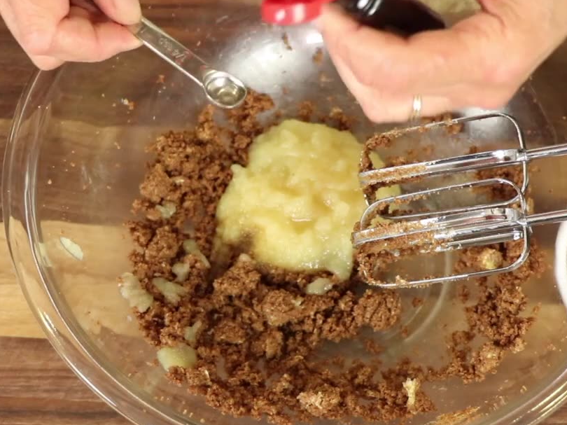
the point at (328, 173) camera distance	17.5 in
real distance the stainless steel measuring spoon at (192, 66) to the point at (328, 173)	3.0 in
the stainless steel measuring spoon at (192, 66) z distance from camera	17.2 in
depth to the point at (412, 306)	17.8 in
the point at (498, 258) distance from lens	16.8 in
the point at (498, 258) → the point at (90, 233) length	7.1 in
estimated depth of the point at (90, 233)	17.0 in
